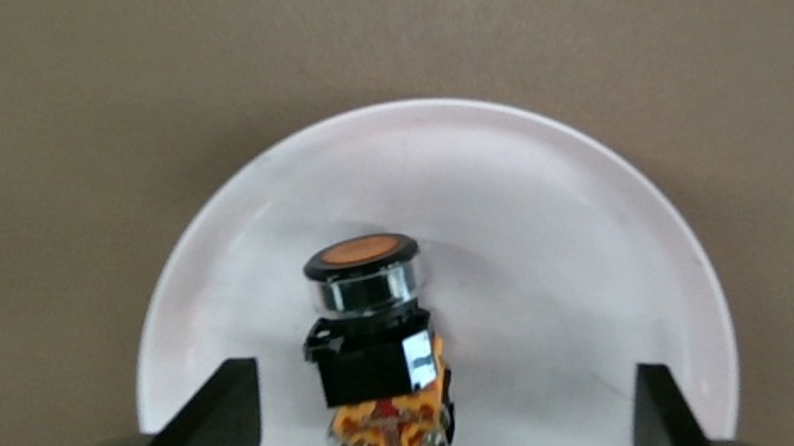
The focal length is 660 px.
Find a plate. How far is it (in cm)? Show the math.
Position in the image: (569, 275)
Edge pixels: (146, 323), (730, 323)
Size in pixels = 730 - 146 = 584 px
Actual size ~ 17.9 cm
Depth = focal length * actual size / size in pixels = 660 * 17.9 / 584 = 20.2 cm
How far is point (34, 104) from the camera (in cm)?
20.9
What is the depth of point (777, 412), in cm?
22.5
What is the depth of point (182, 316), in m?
0.205
